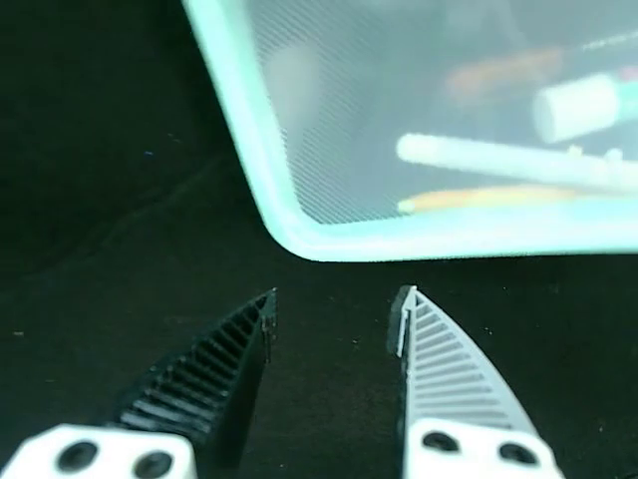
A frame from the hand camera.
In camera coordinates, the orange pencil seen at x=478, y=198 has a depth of 20.3 cm.
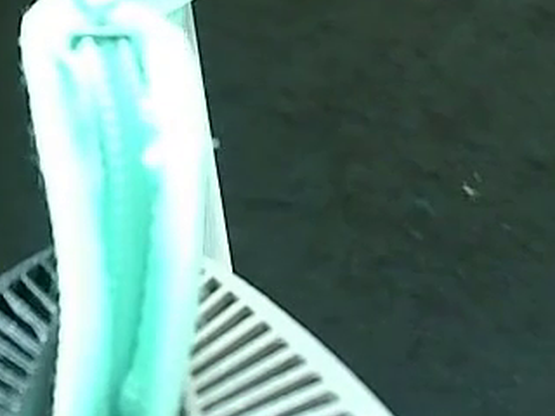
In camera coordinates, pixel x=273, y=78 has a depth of 30.5 cm.
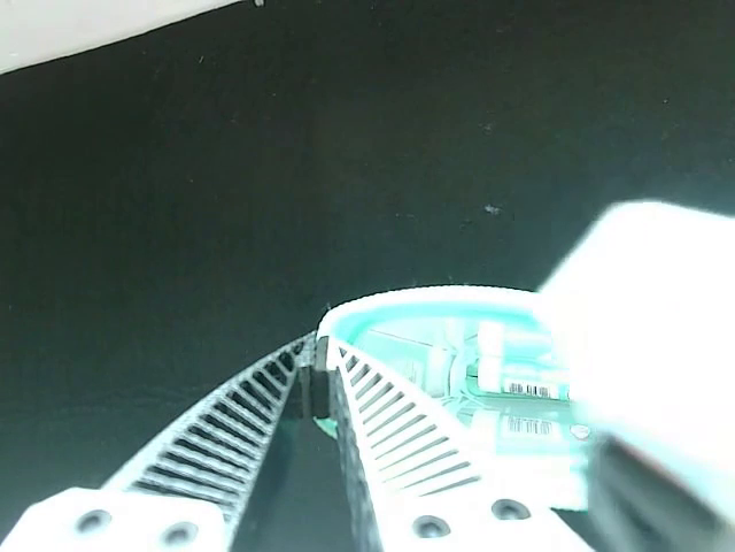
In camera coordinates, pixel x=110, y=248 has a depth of 35.8 cm.
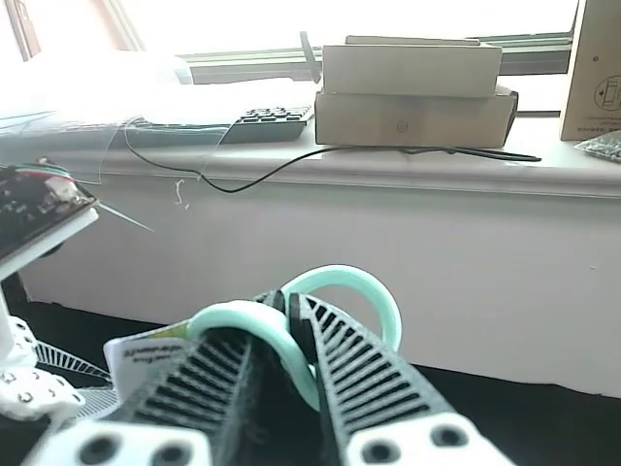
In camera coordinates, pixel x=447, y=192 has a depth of 36.2 cm.
